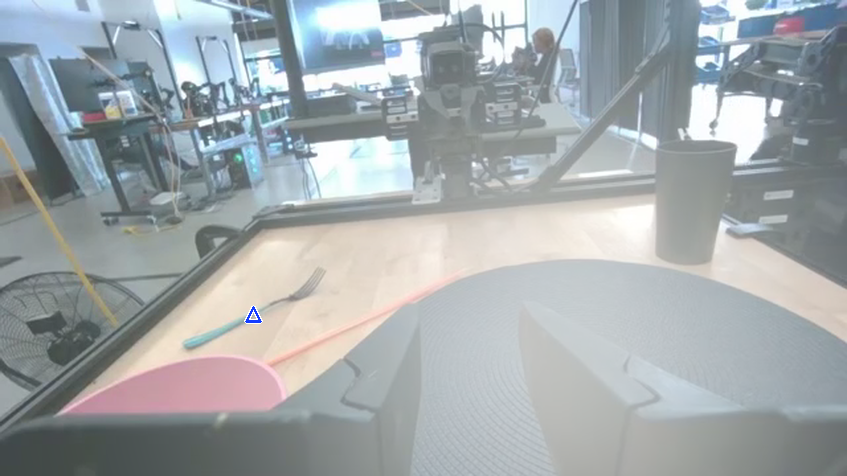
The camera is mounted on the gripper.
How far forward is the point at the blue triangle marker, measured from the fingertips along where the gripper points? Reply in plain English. Projected onto the approach axis, the distance from the fingertips to the point at the blue triangle marker comes to 33.4 cm.
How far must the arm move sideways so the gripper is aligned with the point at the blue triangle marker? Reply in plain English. The side offset from the fingertips to the point at the blue triangle marker works out to 21.0 cm to the left.
